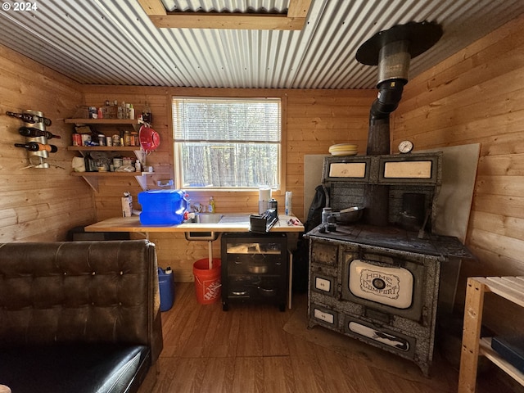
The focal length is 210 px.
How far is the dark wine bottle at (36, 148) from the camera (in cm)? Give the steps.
Edges: (14, 145), (58, 148)
True size ≈ 36.7 cm
Size in the image = √((58 - 14)² + (148 - 145)²) = 44 px
Distance = focal length × true size / size in the image = 210 × 36.7 / 44 = 175.2 cm
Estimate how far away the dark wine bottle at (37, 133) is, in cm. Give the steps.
Edges: (18, 131), (60, 136)
True size ≈ 35.2 cm
Size in the image = √((60 - 18)² + (136 - 131)²) = 42 px
Distance = focal length × true size / size in the image = 210 × 35.2 / 42 = 176.0 cm
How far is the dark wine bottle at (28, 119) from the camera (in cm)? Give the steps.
Edges: (5, 113), (51, 122)
True size ≈ 38.8 cm
Size in the image = √((51 - 5)² + (122 - 113)²) = 47 px
Distance = focal length × true size / size in the image = 210 × 38.8 / 47 = 173.4 cm
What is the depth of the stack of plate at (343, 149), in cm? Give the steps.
Edges: (328, 149), (358, 149)
True size ≈ 29.9 cm
Size in the image = 358 - 328 = 30 px
Distance = focal length × true size / size in the image = 210 × 29.9 / 30 = 209.3 cm
